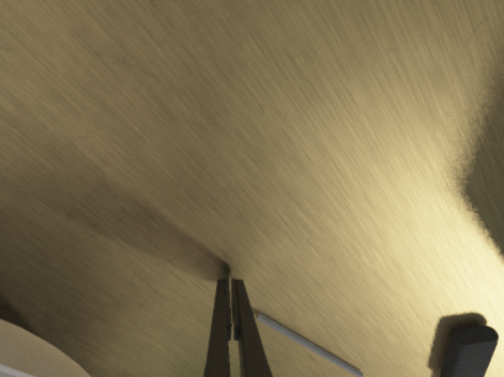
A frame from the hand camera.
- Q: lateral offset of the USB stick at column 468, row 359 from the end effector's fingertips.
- Right by 10.6 cm.
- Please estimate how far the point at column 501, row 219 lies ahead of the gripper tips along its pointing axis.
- 0.5 cm.
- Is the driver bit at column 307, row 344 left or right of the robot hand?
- Right.
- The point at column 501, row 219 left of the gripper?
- Nope.
